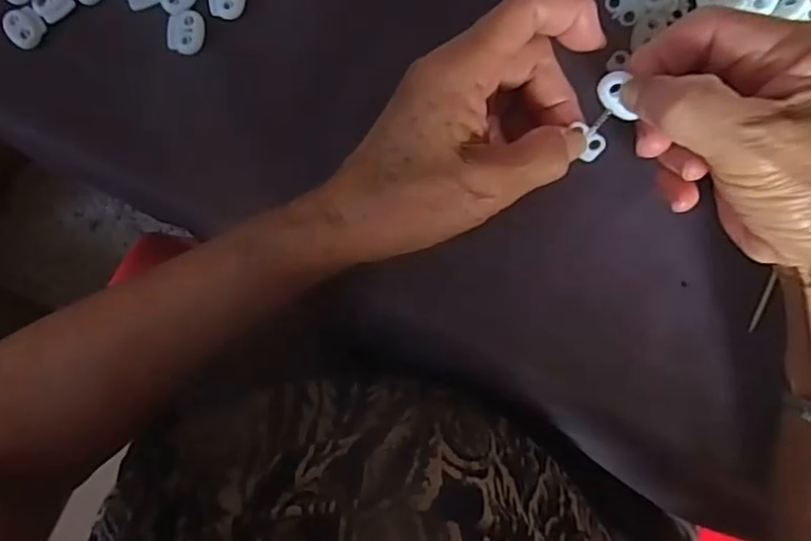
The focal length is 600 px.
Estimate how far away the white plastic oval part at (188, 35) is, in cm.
31.5
